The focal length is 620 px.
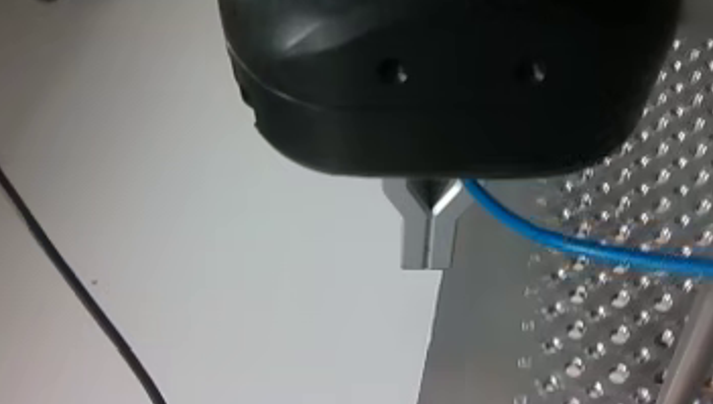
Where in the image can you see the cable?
[596, 254]

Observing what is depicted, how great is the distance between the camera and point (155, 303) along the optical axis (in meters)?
0.388

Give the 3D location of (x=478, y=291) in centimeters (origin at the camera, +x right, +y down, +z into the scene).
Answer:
(6.6, 4.8, 33.0)

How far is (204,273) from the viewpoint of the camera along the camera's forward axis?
0.392 metres

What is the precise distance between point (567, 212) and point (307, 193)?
0.545 ft

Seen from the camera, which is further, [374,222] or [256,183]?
[256,183]

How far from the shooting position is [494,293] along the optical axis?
1.071ft

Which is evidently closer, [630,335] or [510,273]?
[630,335]

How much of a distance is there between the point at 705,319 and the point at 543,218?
0.548 ft

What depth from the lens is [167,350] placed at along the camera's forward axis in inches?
14.34

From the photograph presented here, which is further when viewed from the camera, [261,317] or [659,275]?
[261,317]

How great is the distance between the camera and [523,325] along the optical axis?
0.311 m

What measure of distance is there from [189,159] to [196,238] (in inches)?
3.32

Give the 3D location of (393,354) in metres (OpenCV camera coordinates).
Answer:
(0.019, 0.081, 0.324)

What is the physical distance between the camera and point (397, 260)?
1.180 feet

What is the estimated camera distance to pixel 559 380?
0.950 ft

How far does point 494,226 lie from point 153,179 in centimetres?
26.2

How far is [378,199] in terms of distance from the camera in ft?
1.285
